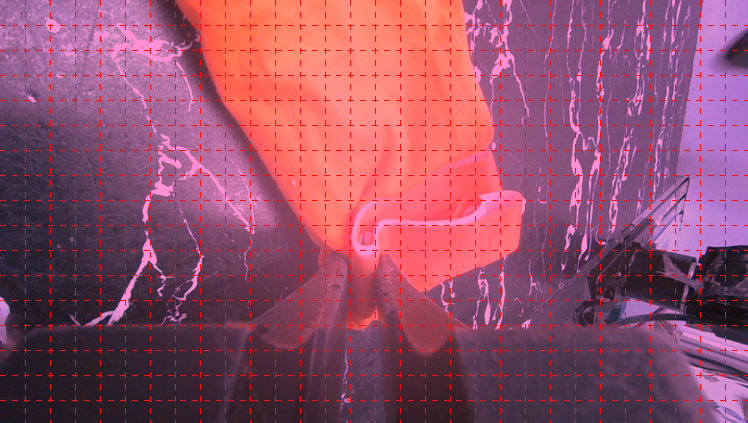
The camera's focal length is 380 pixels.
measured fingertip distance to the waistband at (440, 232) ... 0.033m.
